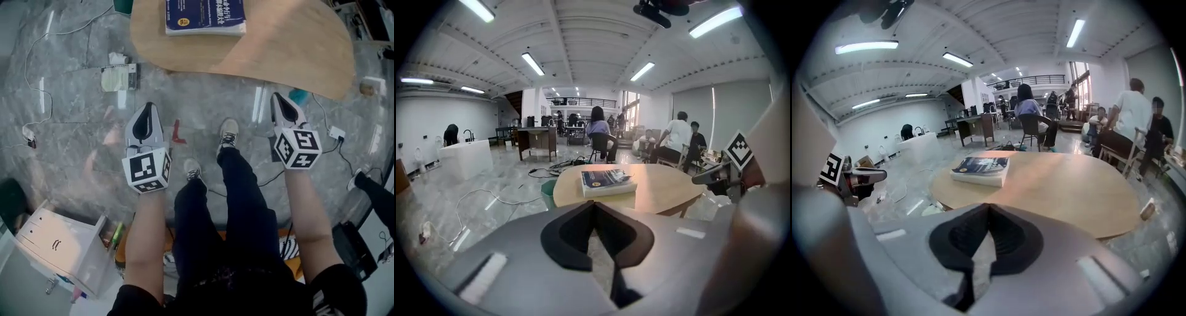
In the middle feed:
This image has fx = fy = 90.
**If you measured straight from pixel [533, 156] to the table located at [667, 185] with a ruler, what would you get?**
2.64 metres.

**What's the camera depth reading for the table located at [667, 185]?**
0.45 metres.

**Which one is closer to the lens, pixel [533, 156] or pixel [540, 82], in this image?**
Pixel [533, 156].

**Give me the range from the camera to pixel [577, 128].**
3.75 metres.

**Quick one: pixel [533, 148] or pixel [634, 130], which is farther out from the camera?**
Pixel [634, 130].

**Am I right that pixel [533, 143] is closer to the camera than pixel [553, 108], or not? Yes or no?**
Yes.

